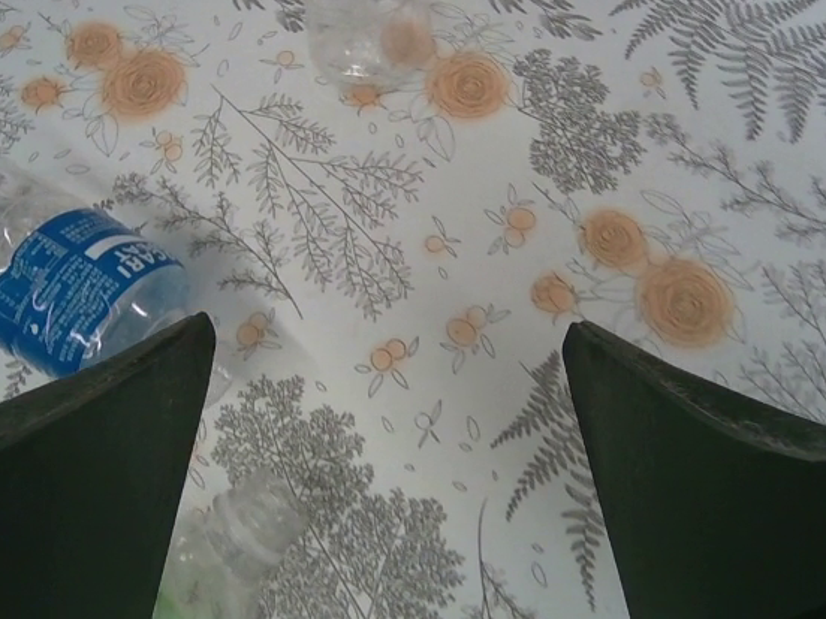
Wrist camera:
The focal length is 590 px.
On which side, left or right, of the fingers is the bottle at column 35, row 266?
left

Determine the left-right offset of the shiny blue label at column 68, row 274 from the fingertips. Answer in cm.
left 11.8

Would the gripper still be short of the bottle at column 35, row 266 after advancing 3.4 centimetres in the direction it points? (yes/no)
Yes.

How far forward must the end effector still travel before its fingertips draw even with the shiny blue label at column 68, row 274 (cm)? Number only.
5.1

